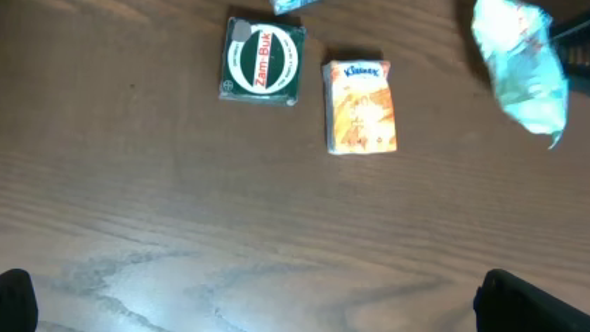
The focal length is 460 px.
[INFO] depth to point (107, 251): 0.356 m
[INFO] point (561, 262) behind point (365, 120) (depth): 0.066 m
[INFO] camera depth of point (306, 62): 0.386 m
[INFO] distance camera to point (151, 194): 0.362 m
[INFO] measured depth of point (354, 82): 0.359 m
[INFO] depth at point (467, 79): 0.413 m
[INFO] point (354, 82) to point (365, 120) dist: 0.031 m
